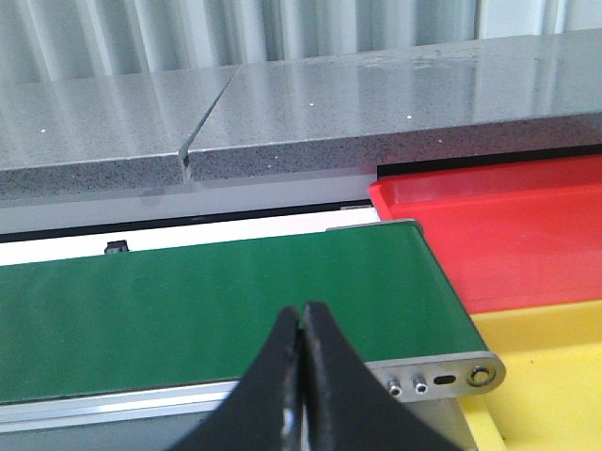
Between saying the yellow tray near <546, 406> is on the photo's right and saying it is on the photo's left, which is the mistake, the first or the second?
the second
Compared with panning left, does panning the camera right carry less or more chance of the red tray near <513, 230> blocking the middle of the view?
more
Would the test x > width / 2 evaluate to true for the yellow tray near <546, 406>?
yes
